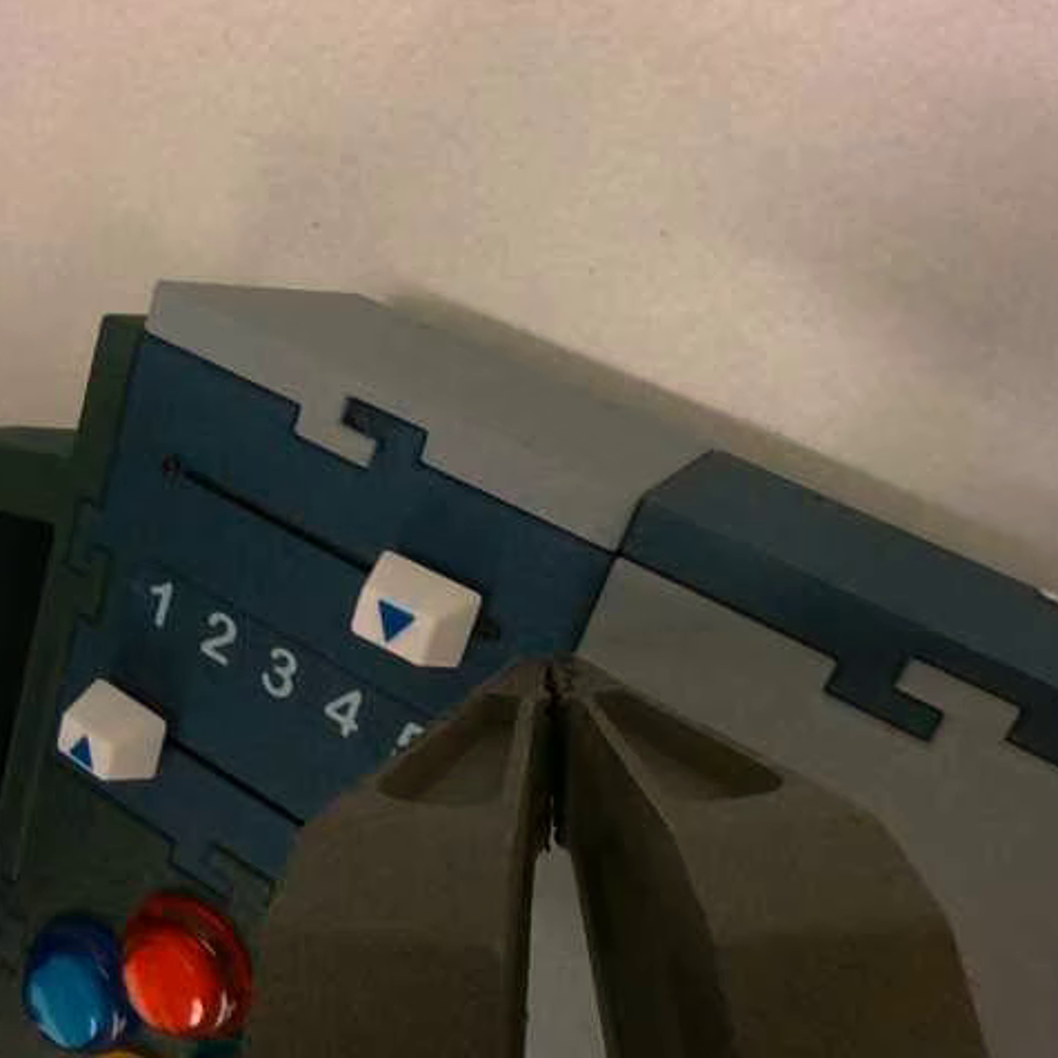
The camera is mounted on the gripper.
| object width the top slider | 2.0 cm. |
